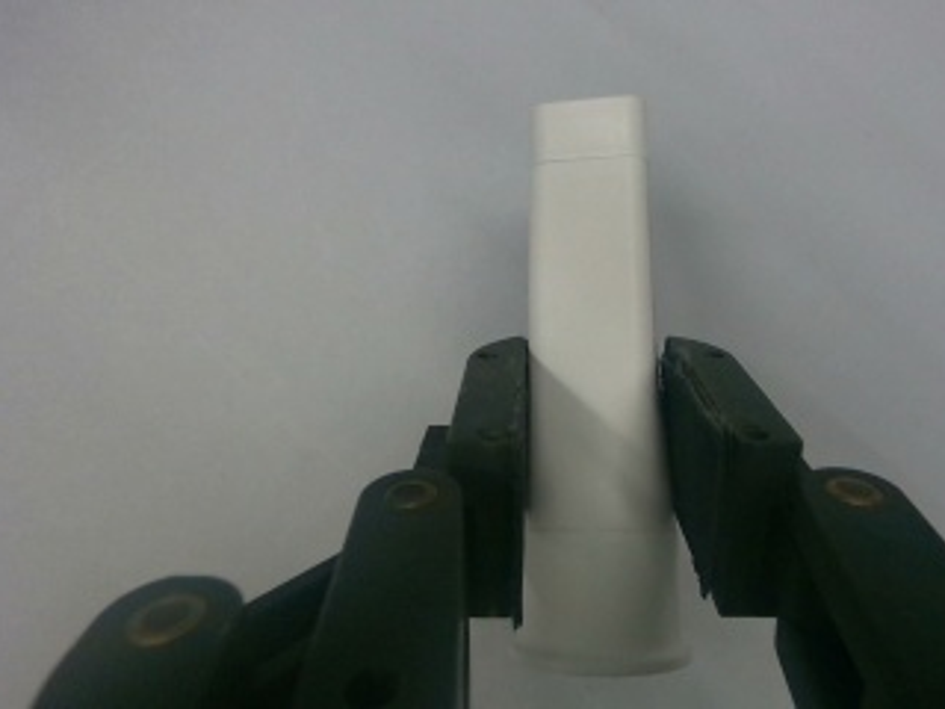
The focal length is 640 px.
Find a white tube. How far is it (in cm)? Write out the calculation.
Pixel: (598, 627)
Endpoints: (602, 98), (602, 672)
Size in pixels = 672 - 98 = 574 px
Physical size ≈ 7.9 cm
Distance = focal length × physical size / size in pixels = 640 × 7.9 / 574 = 8.8 cm
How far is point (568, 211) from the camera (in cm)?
8.8
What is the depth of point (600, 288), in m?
0.085
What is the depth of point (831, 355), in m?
0.140
